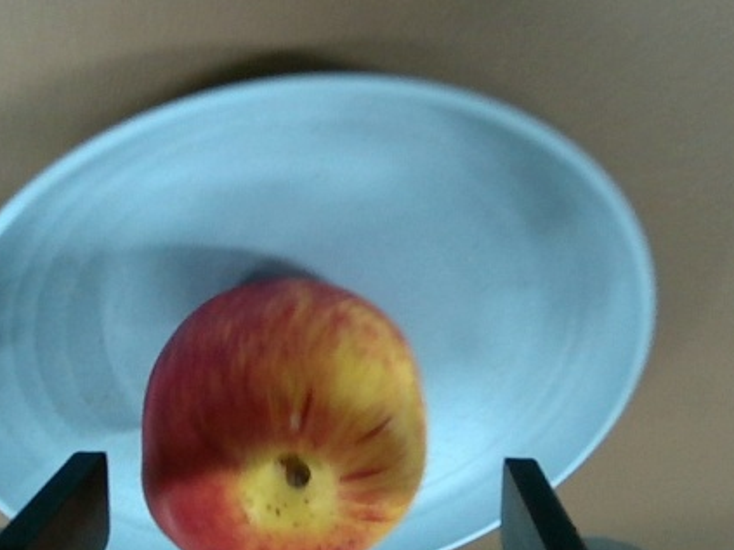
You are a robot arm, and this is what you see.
1. What's the distance to the apple seen at (281, 429) from the camera position? [millimeters]
It may not be in the frame, in which case answer missing.
about 144 mm
2. what's the real distance point (394, 412) to point (271, 375)
[millimeters]
about 30 mm
3. Locate the light blue plate with one point. It may not be in the frame, in which case answer missing.
(517, 236)
